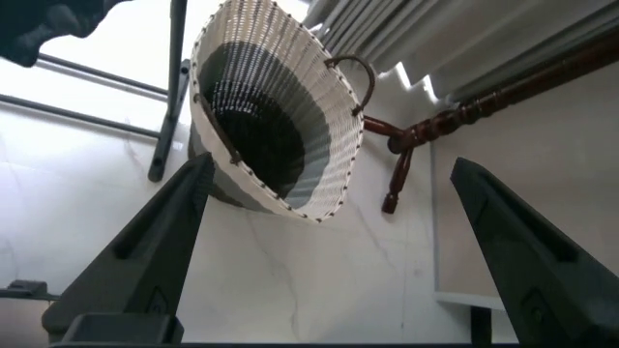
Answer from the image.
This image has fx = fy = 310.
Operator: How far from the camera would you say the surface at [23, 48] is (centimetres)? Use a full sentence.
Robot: Seen from the camera, the surface at [23, 48] lies at a depth of 60.4 centimetres.
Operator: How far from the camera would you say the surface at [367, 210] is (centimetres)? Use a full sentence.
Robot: Seen from the camera, the surface at [367, 210] lies at a depth of 130.1 centimetres.
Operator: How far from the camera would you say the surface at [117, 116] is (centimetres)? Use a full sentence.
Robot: Seen from the camera, the surface at [117, 116] lies at a depth of 94.2 centimetres.
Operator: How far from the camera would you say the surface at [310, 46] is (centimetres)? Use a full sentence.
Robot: Seen from the camera, the surface at [310, 46] lies at a depth of 79.3 centimetres.
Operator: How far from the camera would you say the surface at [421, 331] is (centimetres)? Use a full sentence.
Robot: Seen from the camera, the surface at [421, 331] lies at a depth of 129.5 centimetres.
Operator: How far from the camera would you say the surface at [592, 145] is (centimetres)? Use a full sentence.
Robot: Seen from the camera, the surface at [592, 145] lies at a depth of 102.3 centimetres.
